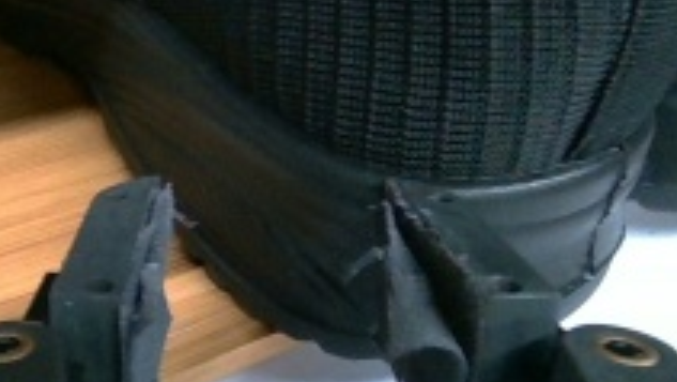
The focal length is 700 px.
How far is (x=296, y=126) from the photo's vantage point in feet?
0.333

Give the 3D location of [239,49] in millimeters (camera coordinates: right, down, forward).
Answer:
(-18, -25, 121)

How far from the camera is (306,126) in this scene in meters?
0.101

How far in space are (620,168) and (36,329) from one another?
0.282ft

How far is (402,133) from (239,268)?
0.051m

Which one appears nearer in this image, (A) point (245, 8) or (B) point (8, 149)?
(A) point (245, 8)

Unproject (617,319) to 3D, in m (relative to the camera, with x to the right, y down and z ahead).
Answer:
(0.061, 0.029, 0.168)

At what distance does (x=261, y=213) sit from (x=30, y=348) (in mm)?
54

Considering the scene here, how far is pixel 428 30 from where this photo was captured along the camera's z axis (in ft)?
0.362

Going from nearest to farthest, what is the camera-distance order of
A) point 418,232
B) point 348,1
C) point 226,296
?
point 418,232, point 348,1, point 226,296

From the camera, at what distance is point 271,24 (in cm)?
11.6

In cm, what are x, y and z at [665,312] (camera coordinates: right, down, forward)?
(7.3, 2.8, 17.3)

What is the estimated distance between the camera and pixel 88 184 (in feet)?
0.500

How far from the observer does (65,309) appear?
0.070 meters

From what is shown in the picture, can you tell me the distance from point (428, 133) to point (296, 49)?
0.030 m

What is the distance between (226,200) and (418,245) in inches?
1.70

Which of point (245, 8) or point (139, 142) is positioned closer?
point (245, 8)

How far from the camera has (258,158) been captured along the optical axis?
4.17 inches

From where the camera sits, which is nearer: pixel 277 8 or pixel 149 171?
pixel 277 8

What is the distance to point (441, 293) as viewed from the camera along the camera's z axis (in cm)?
8.6

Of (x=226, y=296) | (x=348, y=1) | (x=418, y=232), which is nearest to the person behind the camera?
(x=418, y=232)

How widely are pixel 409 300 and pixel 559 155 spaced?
0.104ft

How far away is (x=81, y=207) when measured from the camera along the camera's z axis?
0.148 metres
